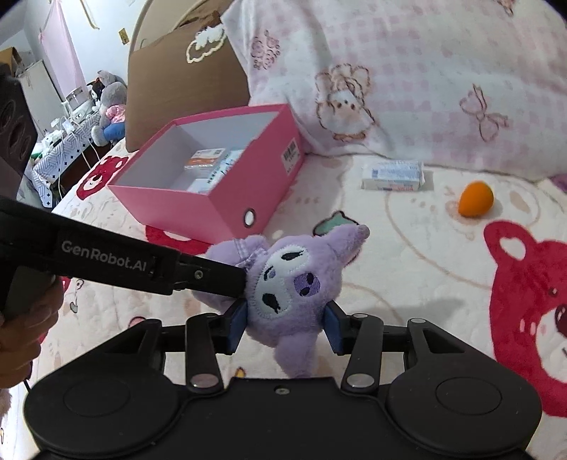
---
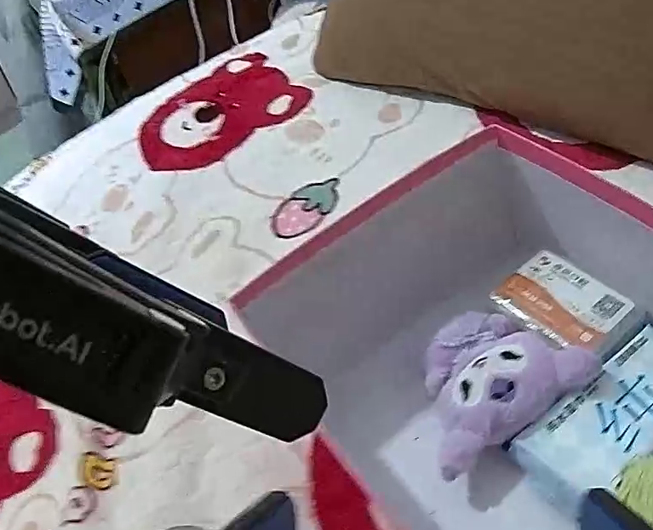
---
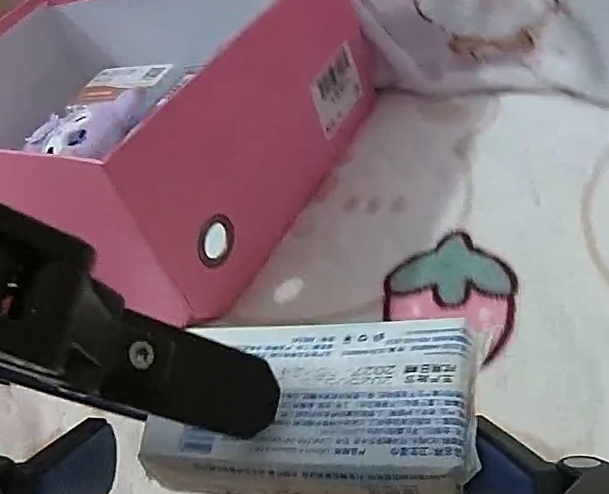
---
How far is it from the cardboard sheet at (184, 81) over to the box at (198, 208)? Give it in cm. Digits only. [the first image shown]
46.5
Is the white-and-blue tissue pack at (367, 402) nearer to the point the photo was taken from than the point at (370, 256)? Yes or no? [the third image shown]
yes
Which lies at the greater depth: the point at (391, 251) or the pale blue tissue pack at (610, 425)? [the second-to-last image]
point at (391, 251)
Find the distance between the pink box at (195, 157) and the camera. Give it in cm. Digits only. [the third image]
28.8
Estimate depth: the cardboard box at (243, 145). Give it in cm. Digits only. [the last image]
31.3
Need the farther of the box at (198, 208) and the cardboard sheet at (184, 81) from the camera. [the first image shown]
cardboard sheet
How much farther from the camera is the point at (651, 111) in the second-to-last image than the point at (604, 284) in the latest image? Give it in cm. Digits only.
14.0
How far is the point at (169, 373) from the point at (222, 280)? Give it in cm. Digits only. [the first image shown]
20.7
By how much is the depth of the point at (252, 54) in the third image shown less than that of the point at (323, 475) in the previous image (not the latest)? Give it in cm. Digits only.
6.2
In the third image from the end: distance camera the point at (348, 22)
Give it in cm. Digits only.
27.3
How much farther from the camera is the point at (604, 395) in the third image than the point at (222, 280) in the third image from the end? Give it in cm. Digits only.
10.2
